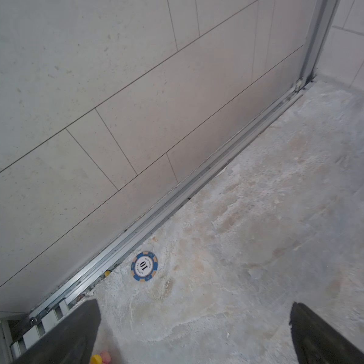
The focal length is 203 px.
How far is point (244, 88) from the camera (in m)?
0.342
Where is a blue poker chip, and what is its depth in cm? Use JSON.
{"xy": [144, 266], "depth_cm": 29.2}
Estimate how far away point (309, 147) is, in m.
0.345
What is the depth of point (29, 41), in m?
0.152
